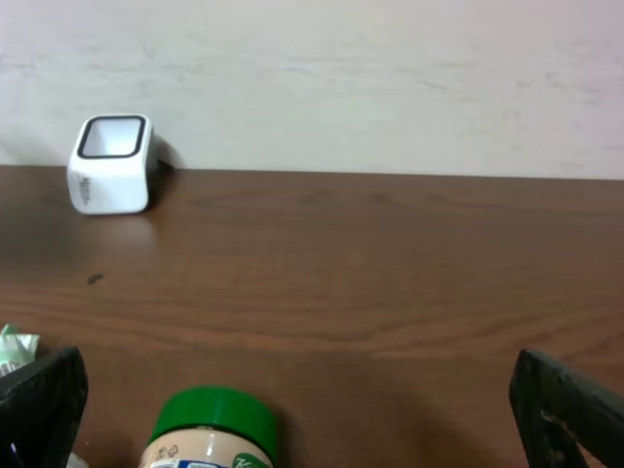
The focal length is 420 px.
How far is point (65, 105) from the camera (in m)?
0.582
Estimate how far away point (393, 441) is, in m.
0.260
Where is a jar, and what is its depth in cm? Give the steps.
Location: (215, 430)
Opposite edges: (155, 427), (276, 427)
Size in the image = 276 - 155 = 121 px
Actual size ≈ 6.0 cm
Depth = focal length * actual size / size in the image = 420 * 6.0 / 121 = 20.8 cm
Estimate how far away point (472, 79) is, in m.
0.544
